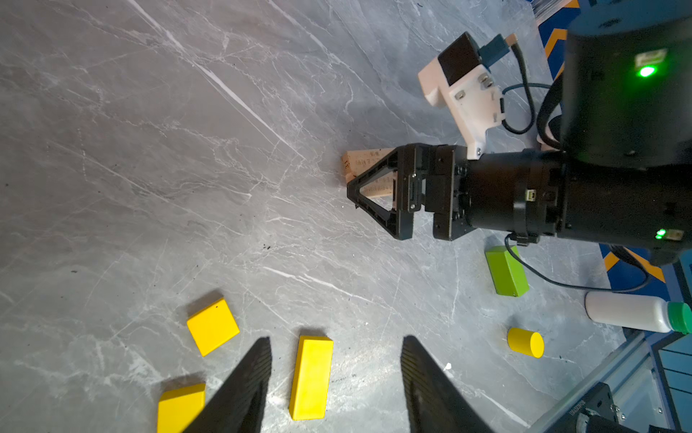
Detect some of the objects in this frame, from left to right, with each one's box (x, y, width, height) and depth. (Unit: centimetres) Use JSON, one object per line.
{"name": "yellow cube", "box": [157, 384, 48, 49], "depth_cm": 17.9}
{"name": "yellow cube", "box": [187, 298, 52, 59], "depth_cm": 19.6}
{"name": "yellow rectangular block", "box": [289, 336, 44, 84], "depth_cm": 22.0}
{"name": "green block", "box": [485, 246, 44, 51], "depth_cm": 33.5}
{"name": "yellow cylinder", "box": [507, 328, 38, 30], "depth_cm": 32.7}

